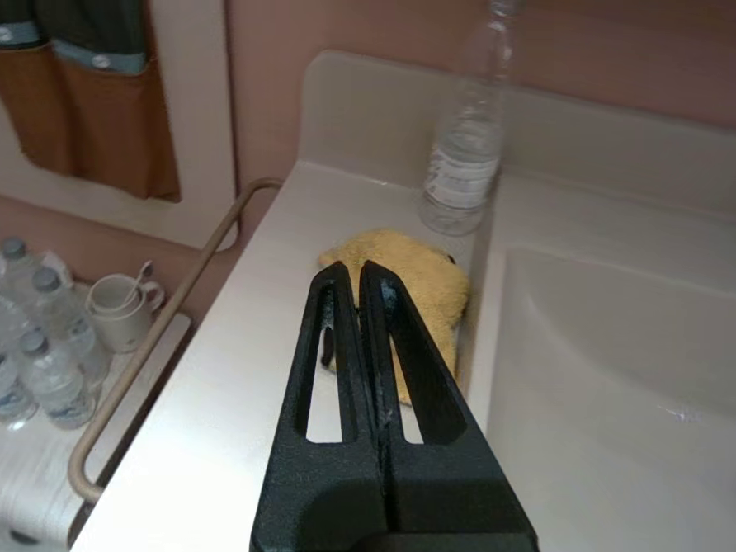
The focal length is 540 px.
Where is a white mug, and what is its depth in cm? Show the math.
Pixel: (125, 302)
Endpoints: (103, 342), (134, 279)
Span in pixels = √((134 − 103)² + (342 − 279)²) = 70 px
Physical span ≈ 11.9 cm
Depth = focal length × physical span / span in pixels = 540 × 11.9 / 70 = 91.8 cm
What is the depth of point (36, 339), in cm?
72.0
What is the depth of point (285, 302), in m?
0.489
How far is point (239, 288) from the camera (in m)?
0.498
